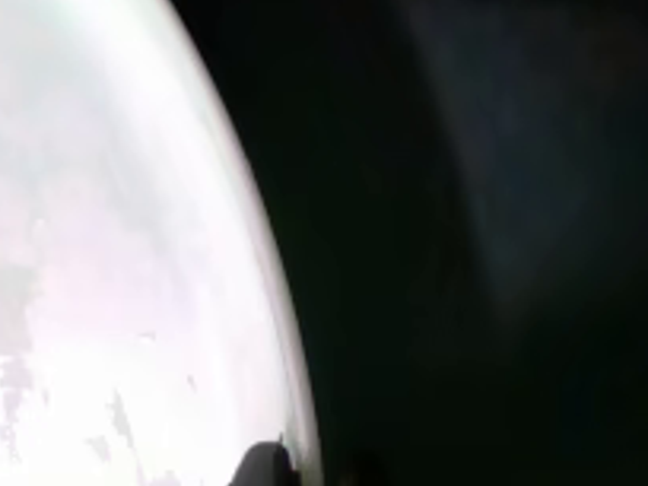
Query: Compute the depth of the spot at pixel (x=309, y=255) in camera coordinates. Answer in centimetres. Return JSON.
Result: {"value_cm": 10.3}
Query: Checking: how far is the spot at pixel (x=636, y=277) from my camera right now (centimetres)? Return JSON.
Result: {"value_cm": 10.0}
Query: how far is the spot at pixel (x=255, y=147) from the spot at pixel (x=11, y=125) in real life
Answer in centimetres. Return JSON.
Result: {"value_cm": 2.6}
Query: how far apart the spot at pixel (x=236, y=14) and the spot at pixel (x=636, y=277)
Answer in centimetres. Return JSON.
Result: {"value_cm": 4.8}
Query: Is the camera more than 20 cm away from the spot at pixel (x=11, y=125)? Return JSON.
Result: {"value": false}
Query: What's the spatial distance between the spot at pixel (x=309, y=255) and the spot at pixel (x=414, y=61) (centimetres)? Return JSON.
Result: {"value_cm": 2.2}
